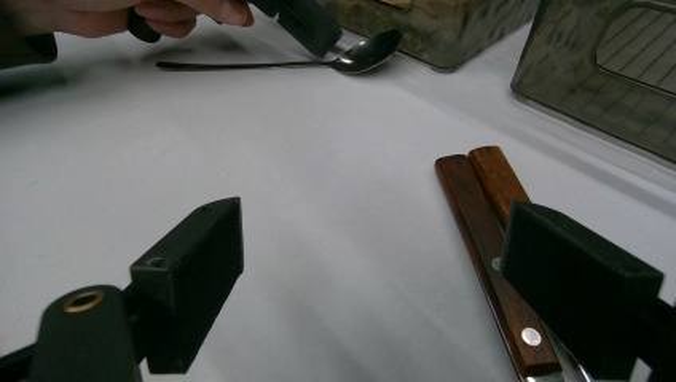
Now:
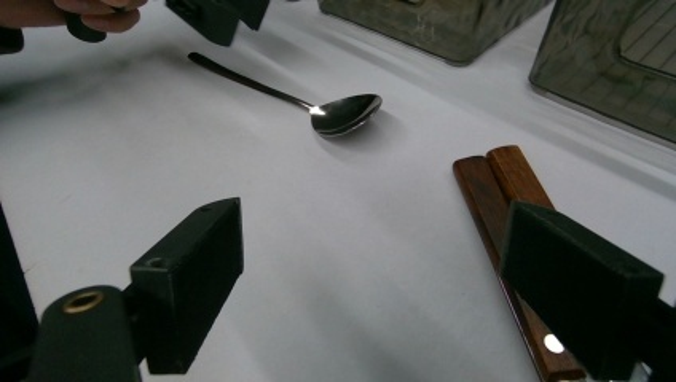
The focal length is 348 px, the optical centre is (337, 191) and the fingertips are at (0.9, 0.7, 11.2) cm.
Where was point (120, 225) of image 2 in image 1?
[90, 211]
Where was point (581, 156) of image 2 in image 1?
[559, 160]
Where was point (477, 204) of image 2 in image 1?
[458, 200]
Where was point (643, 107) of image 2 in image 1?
[618, 117]
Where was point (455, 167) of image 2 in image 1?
[437, 165]
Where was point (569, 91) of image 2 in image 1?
[550, 99]
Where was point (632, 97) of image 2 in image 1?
[608, 107]
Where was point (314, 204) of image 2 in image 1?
[295, 197]
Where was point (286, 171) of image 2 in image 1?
[268, 163]
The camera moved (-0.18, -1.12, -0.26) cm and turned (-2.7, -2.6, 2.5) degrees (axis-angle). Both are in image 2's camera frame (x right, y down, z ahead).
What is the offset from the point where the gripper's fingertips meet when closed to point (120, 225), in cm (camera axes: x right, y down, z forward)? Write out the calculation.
Same point in image 1: (90, 211)
Lens distortion: small
With the camera's turn undone = (90, 211) rotated by (2.7, 2.6, -2.5) degrees = (114, 204)
Parallax in y = 204 - 225 = -21 px
Pixels from centre = 204 - 191 = 13 px
Depth = (focal length * move down - pixels from centre * move ahead) / parallax = (348 * (-1.12) - 13 * (-0.26)) / (-21) = (-389.76 - (-3.38)) / (-21) = -386.38 / (-21) = 18.4 cm
Right of the camera = (x - centre x) * depth / focal length = (120 - 337) * 18.4 / 348 = -11.5 cm
Down from the camera = (y - centre y) * depth / focal length = (225 - 191) * 18.4 / 348 = 1.8 cm
Offset = (right, down, depth) - fingertips = (-11.5, 1.8, 18.4) - (0.9, 0.7, 11.2) = (-12.4, 1.1, 7.2) cm
Would closing now pinch that exact spot? no
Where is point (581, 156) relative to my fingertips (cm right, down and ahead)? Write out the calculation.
Same point in image 1: (559, 160)
Lens distortion: small
With the camera's turn undone = (559, 160) rotated by (2.7, 2.6, -2.5) degrees = (581, 132)
Parallax in y = 132 - 156 = -24 px
Pixels from centre = 132 - 191 = -59 px
Depth = (focal length * move down - pixels from centre * move ahead) / parallax = (348 * (-1.12) - (-59) * (-0.26)) / (-24) = (-389.76 - 15.34) / (-24) = -405.1 / (-24) = 16.9 cm
Right of the camera ≈ 12.0 cm
Down from the camera ≈ -1.7 cm
Offset = (right, down, depth) - fingertips = (12.0, -1.7, 16.9) - (0.9, 0.7, 11.2) = (11.1, -2.4, 5.7) cm
Would closing now pinch that exact spot? no
